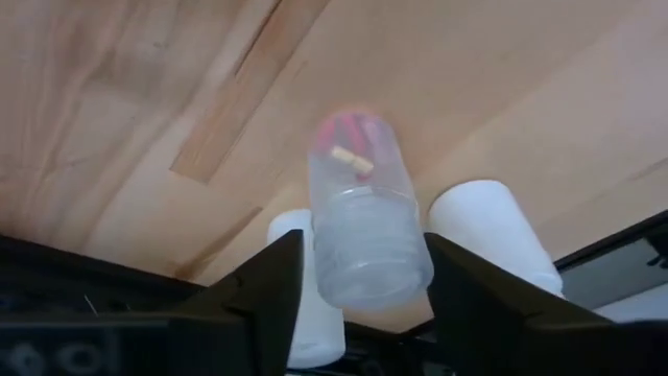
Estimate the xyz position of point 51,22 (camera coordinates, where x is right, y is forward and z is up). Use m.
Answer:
(-0.081, 0.095, 0.048)

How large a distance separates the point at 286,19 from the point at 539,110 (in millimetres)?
105

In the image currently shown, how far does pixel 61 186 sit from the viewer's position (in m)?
0.14

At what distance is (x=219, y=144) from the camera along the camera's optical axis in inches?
5.24

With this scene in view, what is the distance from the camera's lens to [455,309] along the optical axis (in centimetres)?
8.1

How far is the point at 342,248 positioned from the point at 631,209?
0.20m

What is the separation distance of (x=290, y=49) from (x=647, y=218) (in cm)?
23.7

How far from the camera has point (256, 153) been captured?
138 millimetres

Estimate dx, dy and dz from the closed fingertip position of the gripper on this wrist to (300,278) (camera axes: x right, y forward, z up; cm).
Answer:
(-2.0, -1.4, -0.5)

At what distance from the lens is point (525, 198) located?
0.588 ft

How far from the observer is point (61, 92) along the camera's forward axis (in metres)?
0.11

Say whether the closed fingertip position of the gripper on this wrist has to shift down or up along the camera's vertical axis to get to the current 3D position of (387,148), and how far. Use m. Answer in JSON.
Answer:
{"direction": "up", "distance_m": 0.034}

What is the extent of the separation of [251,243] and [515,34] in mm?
152

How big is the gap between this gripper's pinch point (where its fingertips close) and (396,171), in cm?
2.7

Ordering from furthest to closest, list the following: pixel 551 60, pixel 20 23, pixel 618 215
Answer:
pixel 618 215 > pixel 551 60 > pixel 20 23

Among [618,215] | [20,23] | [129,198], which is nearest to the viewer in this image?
[20,23]

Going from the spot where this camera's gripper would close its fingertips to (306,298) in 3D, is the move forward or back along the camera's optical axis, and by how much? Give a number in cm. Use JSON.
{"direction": "forward", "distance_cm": 2.3}

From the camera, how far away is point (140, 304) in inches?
7.11

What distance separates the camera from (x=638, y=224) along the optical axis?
210 mm

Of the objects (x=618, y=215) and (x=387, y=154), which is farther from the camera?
(x=618, y=215)

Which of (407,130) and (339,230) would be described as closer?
(339,230)

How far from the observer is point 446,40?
111 mm

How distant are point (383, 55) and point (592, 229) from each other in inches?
7.34

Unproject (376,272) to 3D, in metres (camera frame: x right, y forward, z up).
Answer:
(0.011, 0.091, -0.022)

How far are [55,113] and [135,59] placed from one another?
0.04m

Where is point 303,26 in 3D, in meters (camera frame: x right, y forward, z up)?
(-0.010, 0.103, 0.050)

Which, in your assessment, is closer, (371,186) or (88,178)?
(371,186)
